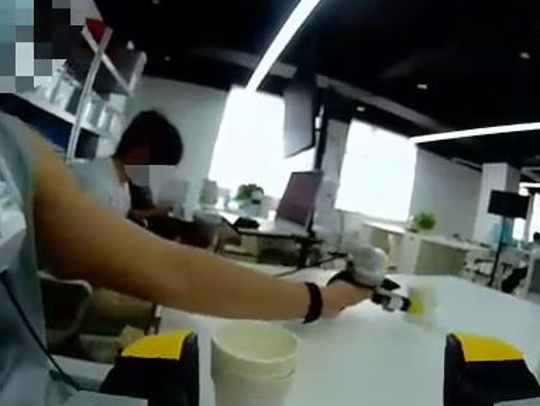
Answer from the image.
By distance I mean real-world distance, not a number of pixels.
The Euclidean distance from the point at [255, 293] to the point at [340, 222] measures 5.3 meters.
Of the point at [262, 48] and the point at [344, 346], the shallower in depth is the point at [344, 346].
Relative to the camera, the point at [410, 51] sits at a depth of 3.0 meters.
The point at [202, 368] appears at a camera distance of 0.3 meters.
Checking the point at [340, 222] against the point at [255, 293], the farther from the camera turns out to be the point at [340, 222].
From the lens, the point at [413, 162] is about 5.9 meters away.
